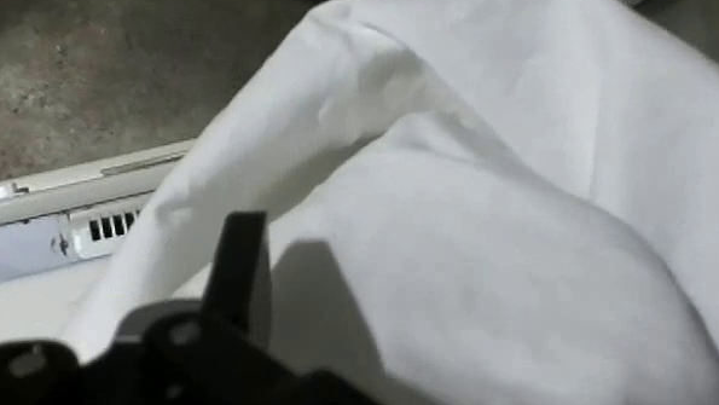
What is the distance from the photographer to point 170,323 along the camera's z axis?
118 millimetres

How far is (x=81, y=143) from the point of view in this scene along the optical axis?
43.88 inches

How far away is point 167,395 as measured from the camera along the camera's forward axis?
110mm

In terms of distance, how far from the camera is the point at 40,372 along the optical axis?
10.7 centimetres

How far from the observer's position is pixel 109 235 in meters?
0.663

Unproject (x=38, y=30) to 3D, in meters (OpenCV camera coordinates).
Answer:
(-0.413, -0.221, 1.119)

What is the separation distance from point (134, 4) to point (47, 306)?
3.120 feet

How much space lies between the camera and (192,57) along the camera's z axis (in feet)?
3.748

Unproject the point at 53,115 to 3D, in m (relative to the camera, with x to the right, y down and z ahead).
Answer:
(-0.388, -0.111, 1.113)

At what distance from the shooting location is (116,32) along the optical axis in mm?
1133

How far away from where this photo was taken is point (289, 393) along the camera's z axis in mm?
98

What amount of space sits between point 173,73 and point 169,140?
0.293ft

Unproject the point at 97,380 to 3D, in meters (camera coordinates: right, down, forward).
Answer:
(-0.034, 0.023, 0.116)

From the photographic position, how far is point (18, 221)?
662mm
